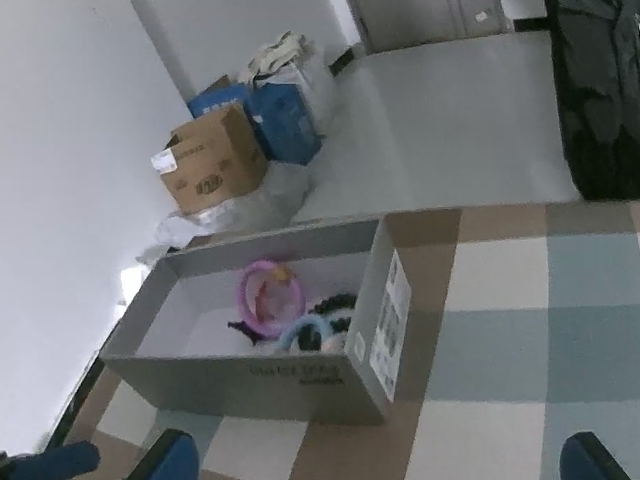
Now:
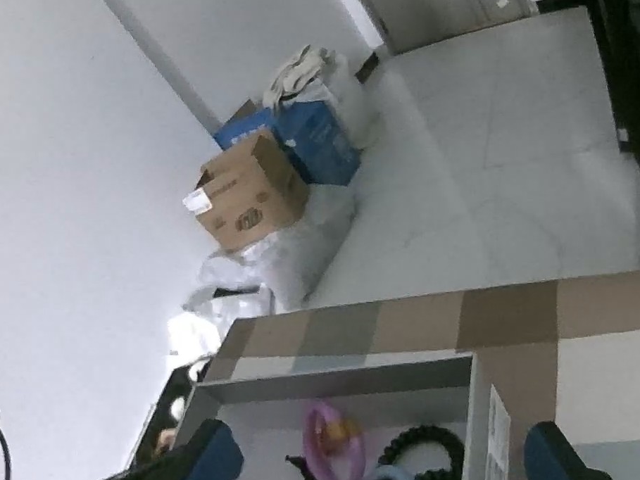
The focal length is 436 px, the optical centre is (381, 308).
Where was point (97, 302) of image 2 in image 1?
[58, 243]
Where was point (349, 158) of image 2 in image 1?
[311, 140]
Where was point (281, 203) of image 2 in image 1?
[242, 172]
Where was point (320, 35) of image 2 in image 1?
[303, 25]
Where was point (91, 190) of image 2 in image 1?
[69, 136]
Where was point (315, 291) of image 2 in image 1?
hidden
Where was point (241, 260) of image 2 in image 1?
[196, 221]
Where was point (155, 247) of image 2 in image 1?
[119, 199]
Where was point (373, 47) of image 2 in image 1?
[350, 44]
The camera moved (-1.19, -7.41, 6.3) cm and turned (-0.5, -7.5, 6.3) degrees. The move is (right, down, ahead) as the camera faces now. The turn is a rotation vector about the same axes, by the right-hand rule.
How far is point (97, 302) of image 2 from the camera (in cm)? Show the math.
Same point in image 1: (58, 243)
Lens distortion: too large to triangulate
Depth: about 90.9 cm
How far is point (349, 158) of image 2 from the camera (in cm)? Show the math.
Same point in image 1: (311, 140)
Lens distortion: too large to triangulate
Depth: about 138.9 cm
